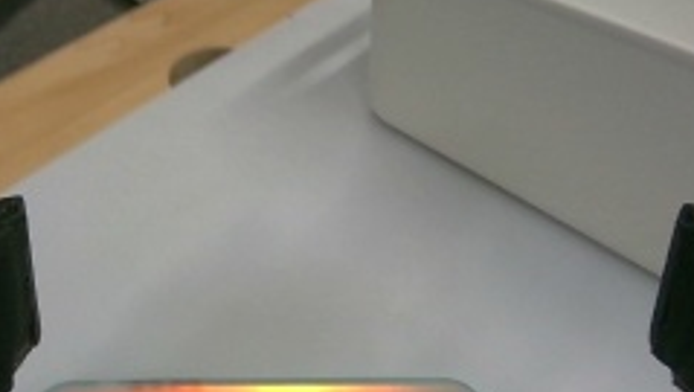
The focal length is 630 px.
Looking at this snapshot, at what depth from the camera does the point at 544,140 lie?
242 mm

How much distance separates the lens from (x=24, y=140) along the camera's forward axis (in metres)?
0.310

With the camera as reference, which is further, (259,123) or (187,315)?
(259,123)

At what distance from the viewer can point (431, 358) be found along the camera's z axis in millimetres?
224

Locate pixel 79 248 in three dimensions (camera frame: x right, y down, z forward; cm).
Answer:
(-10.7, 2.1, 24.4)

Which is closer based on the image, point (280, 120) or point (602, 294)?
point (602, 294)

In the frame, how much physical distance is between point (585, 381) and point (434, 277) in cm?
6.2

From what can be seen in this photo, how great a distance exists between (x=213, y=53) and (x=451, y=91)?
167 millimetres

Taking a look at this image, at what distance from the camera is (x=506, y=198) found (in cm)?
27.5

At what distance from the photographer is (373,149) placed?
0.951ft

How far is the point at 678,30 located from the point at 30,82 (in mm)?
320

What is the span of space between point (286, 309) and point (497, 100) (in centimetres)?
11.1

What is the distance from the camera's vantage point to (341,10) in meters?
0.363

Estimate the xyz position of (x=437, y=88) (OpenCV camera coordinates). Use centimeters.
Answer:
(3.5, -4.3, 25.9)

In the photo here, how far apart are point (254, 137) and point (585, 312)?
0.156 meters

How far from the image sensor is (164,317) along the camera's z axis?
227 millimetres

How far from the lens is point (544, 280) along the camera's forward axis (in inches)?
9.82

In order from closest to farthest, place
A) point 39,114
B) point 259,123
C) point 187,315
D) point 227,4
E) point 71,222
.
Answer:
point 187,315 → point 71,222 → point 259,123 → point 39,114 → point 227,4

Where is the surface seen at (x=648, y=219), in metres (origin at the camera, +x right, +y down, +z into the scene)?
(0.106, 0.008, 0.234)

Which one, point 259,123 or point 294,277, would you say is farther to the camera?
point 259,123

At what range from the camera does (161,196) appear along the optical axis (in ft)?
0.868

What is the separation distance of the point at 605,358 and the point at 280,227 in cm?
12.9

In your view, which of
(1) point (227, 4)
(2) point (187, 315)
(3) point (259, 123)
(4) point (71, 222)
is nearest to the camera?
(2) point (187, 315)
